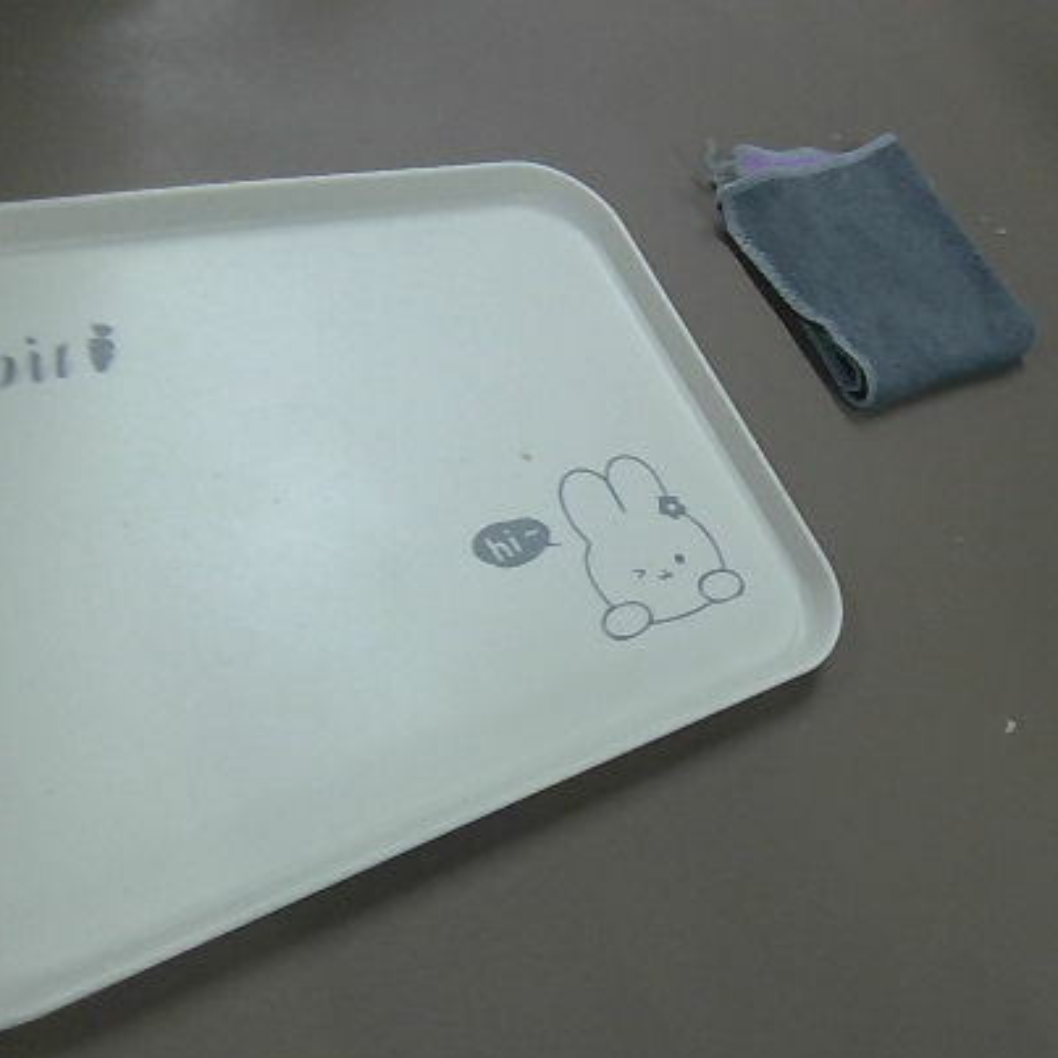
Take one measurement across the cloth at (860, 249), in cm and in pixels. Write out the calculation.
Real size: about 12.7 cm
Edges: (791, 151), (954, 383)
Apparent size = sqrt((954 - 791)^2 + (383 - 151)^2) = 284 px
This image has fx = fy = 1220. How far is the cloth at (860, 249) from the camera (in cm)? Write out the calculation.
Distance from the camera = focal length * real size / apparent size = 1220 * 12.7 / 284 = 54.6 cm
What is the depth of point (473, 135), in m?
0.467
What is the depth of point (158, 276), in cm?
37.4
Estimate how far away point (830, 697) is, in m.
0.422
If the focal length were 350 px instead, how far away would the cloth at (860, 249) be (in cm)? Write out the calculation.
Distance from the camera = focal length * real size / apparent size = 350 * 12.7 / 284 = 15.7 cm
